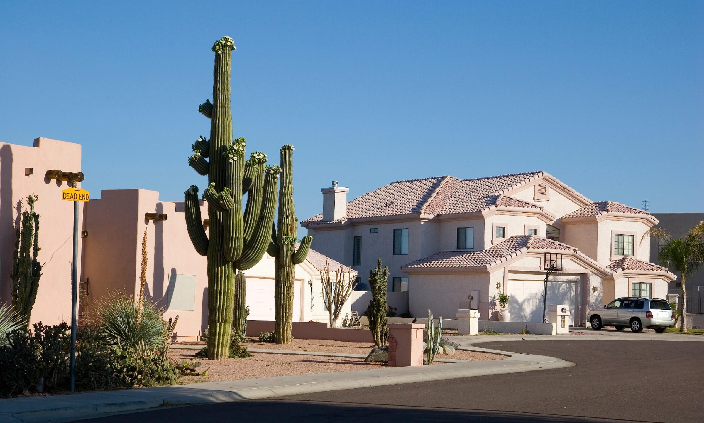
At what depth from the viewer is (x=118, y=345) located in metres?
15.4

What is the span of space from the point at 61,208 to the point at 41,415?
975 cm

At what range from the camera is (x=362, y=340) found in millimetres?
28219

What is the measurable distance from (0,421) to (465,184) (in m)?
39.8

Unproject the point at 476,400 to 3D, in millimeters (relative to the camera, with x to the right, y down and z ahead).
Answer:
(2118, 3213, 13617)

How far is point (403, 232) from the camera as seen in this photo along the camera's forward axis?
149 ft

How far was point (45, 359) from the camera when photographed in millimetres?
13281

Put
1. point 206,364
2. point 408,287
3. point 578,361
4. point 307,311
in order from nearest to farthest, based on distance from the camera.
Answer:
point 206,364 → point 578,361 → point 307,311 → point 408,287

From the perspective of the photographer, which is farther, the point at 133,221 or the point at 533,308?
the point at 533,308

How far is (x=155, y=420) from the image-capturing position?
1113cm

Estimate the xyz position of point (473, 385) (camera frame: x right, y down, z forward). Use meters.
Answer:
(2.44, 3.48, 15.98)

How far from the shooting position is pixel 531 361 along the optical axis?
21.3 m

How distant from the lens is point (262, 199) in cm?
2161

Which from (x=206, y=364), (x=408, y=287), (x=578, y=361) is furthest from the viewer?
(x=408, y=287)

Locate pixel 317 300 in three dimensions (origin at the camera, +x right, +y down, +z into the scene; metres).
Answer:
(-1.60, 4.15, 37.38)

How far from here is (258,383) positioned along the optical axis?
15.1m

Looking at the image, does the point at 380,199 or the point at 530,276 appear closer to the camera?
the point at 530,276

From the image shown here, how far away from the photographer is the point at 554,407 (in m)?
12.7

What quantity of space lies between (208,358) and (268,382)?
447 centimetres

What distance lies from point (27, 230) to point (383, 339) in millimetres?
11457

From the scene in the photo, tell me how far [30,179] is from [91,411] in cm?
928

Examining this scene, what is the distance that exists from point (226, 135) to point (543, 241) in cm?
2603

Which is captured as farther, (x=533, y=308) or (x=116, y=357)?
(x=533, y=308)
